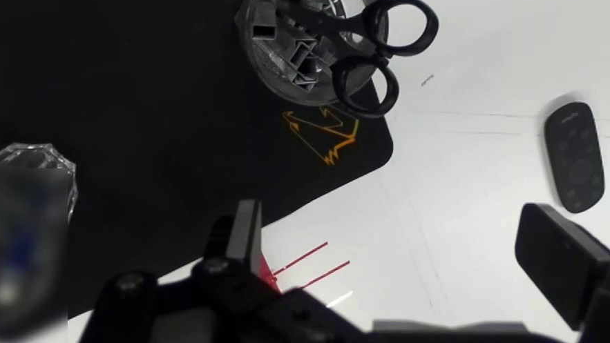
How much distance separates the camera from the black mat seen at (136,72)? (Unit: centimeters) Its depth is about 36.8 centimeters.
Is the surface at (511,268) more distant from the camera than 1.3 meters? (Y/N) N.
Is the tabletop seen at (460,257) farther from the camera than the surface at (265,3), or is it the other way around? The farther one is the tabletop seen at (460,257).
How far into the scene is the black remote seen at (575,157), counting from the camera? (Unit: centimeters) Around 49.3 centimeters.
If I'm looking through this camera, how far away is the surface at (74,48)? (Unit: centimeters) That's 35.2 centimeters.
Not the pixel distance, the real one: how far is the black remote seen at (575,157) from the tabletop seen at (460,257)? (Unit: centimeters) They're about 14.8 centimeters apart.
